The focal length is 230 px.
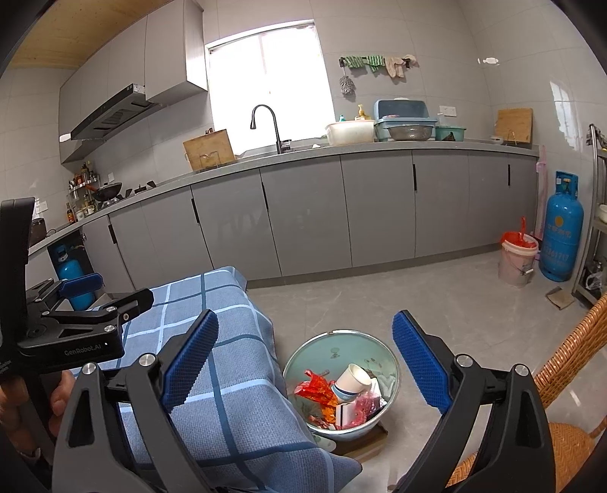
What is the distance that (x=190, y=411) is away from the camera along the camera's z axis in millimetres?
230

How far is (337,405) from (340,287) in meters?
0.96

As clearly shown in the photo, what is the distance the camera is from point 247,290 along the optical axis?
147.8 centimetres

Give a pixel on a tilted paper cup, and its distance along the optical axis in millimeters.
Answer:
(351,381), 442 millimeters

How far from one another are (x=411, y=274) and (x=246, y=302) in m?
1.15

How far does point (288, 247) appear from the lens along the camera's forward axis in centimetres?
134.2

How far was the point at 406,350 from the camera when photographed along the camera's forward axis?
0.321ft

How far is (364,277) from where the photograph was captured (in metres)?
1.40

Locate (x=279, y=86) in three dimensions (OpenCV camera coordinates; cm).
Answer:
(-19.3, -125.1, 148.2)

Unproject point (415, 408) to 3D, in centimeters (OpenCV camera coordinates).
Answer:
(35.2, 50.3, 55.3)

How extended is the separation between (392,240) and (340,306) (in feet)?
1.62

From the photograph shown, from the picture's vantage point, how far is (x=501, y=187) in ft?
3.71

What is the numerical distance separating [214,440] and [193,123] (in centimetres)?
202.1

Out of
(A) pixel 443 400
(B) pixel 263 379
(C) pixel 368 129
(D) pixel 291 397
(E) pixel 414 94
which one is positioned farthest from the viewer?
(E) pixel 414 94

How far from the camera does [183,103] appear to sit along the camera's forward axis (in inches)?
58.37

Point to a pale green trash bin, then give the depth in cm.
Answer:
(300,360), 44.2 cm

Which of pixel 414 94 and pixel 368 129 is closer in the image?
pixel 368 129

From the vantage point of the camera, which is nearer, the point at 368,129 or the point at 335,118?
the point at 368,129

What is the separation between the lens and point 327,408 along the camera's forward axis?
0.42 metres
